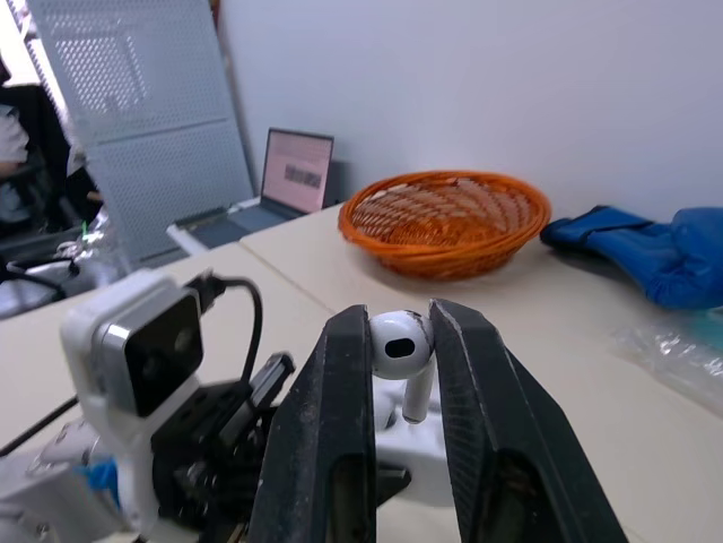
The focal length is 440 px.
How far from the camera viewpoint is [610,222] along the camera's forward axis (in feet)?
1.890

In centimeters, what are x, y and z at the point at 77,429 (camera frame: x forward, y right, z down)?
(21.7, -14.4, 7.9)

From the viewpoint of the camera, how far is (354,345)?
7.6 centimetres

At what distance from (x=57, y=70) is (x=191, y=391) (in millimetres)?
1428

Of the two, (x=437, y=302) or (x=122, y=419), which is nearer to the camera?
(x=437, y=302)

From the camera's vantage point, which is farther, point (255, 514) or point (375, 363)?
point (375, 363)

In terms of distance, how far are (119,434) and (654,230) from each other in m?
0.603

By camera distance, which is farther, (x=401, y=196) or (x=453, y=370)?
(x=401, y=196)

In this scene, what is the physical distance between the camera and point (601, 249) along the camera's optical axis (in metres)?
0.544

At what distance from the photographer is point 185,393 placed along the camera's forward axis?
0.198 metres

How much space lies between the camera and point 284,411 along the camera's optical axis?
6.7 centimetres

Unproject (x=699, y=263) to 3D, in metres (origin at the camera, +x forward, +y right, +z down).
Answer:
(0.421, 0.330, -0.009)

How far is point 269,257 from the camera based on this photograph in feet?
2.246

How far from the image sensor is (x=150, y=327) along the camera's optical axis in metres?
0.171

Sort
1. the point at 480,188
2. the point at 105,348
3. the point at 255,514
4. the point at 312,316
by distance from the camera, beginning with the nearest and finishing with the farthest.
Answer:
the point at 255,514 → the point at 105,348 → the point at 312,316 → the point at 480,188

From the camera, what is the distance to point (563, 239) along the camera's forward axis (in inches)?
23.33

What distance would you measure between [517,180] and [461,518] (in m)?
0.660

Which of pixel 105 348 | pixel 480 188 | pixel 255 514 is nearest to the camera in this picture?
pixel 255 514

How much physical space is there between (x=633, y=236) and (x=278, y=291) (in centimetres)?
44.8

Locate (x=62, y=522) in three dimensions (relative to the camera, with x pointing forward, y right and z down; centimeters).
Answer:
(20.1, -14.0, 11.6)

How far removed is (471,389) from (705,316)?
496 mm

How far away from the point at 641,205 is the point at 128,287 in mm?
629

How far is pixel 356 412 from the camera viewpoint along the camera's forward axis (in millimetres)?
63
